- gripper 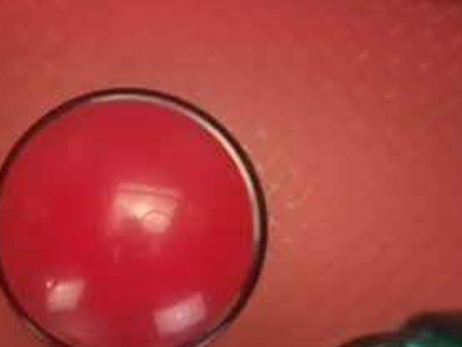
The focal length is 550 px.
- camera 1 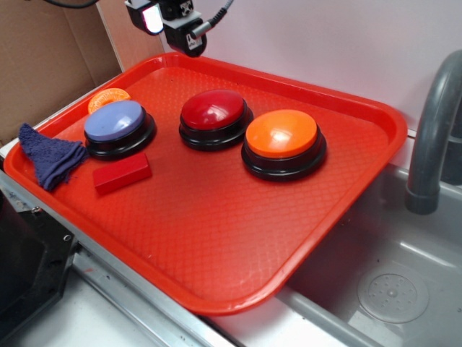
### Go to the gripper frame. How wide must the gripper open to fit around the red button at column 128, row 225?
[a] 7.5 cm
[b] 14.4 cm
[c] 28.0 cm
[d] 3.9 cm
[a] 7.5 cm

